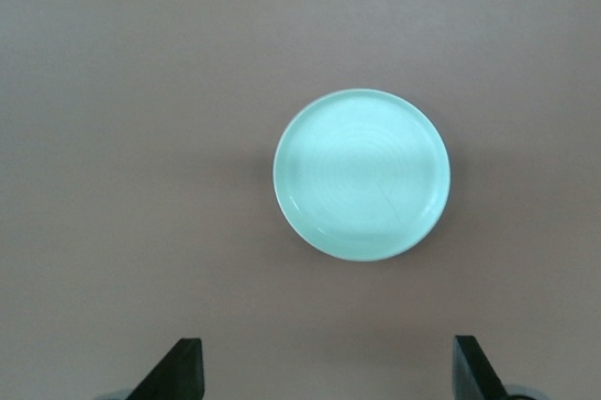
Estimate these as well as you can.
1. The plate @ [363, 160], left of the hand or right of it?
I'm going with right.
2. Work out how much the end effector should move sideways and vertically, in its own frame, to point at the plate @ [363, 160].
The gripper should go 1.8 centimetres right and 6.2 centimetres up.
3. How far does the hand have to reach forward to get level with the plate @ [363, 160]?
Roughly 29.6 centimetres ahead of the tips.
